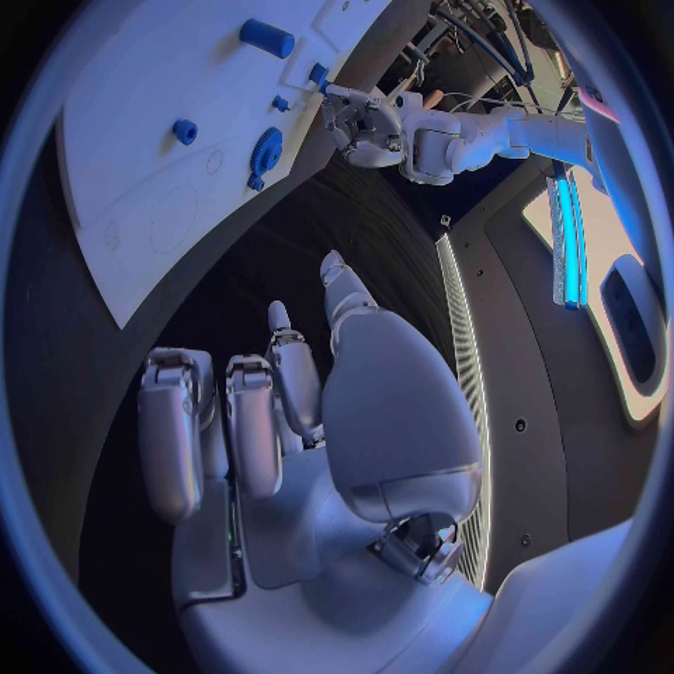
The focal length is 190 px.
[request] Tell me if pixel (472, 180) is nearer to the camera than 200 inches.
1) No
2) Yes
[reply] 2
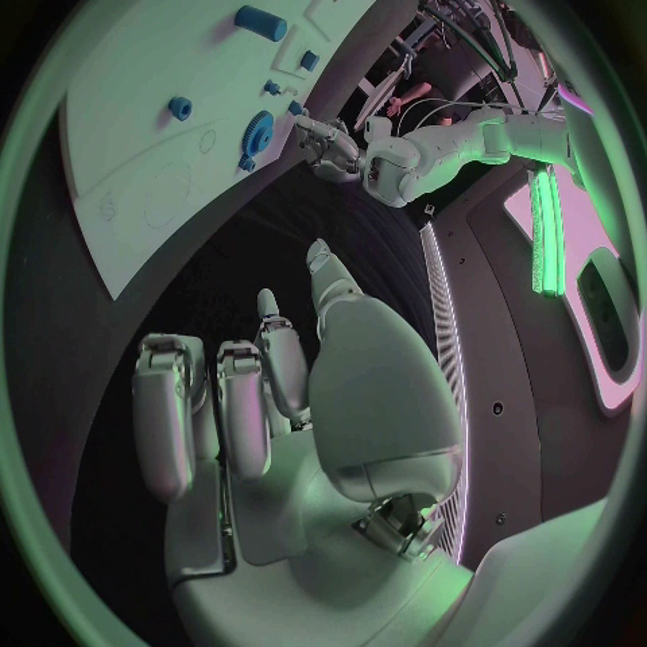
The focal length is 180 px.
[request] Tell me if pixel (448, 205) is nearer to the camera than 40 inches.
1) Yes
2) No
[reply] 2
